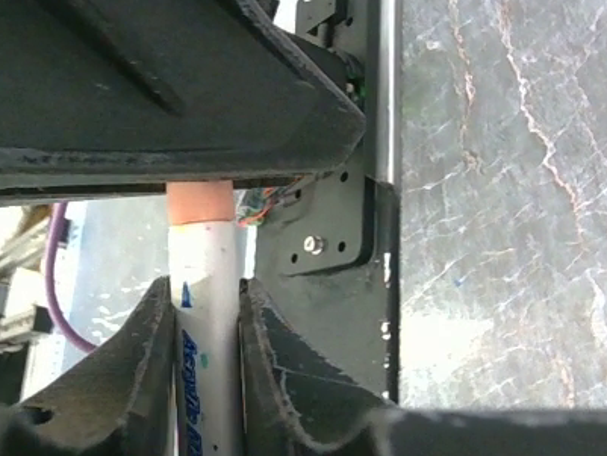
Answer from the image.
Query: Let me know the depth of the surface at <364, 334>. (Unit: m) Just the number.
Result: 0.34
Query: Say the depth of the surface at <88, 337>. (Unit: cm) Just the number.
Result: 63
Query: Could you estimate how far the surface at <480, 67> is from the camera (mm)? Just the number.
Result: 325
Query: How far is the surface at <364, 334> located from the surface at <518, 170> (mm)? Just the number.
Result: 110
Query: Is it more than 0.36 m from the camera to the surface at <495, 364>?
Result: nope
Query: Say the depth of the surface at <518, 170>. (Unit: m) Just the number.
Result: 0.30
